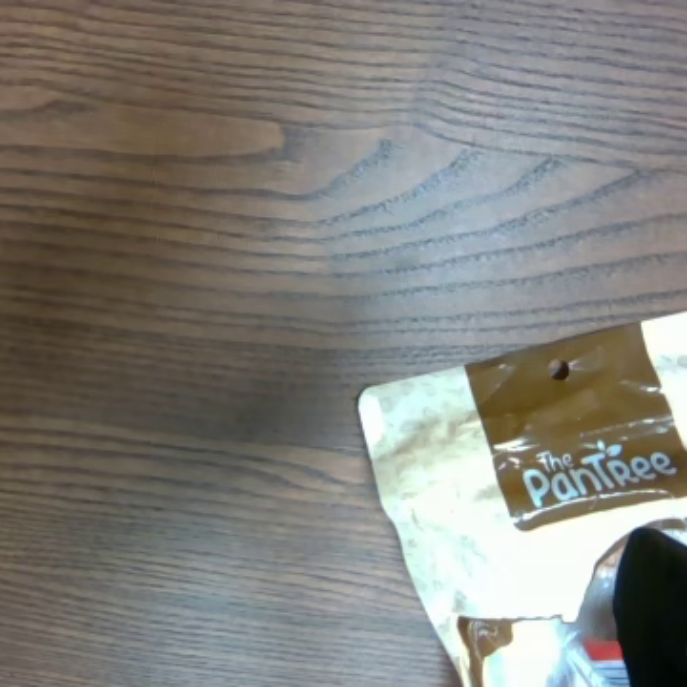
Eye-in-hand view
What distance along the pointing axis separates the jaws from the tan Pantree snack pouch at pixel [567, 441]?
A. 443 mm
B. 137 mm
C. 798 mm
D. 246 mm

B

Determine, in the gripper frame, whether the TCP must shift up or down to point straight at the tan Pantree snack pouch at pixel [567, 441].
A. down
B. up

A

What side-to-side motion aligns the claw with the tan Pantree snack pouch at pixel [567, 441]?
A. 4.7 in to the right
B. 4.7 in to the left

A

